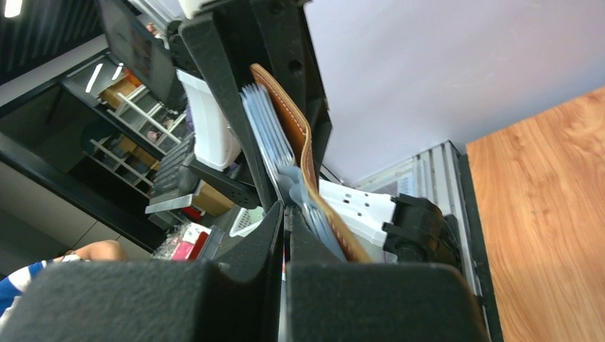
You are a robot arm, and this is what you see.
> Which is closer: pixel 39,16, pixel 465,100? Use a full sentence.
Between pixel 39,16 and pixel 465,100, the one that comes first in depth is pixel 465,100.
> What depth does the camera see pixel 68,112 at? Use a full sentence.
The estimated depth of pixel 68,112 from the camera is 4.11 meters.
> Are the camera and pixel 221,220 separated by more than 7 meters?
no
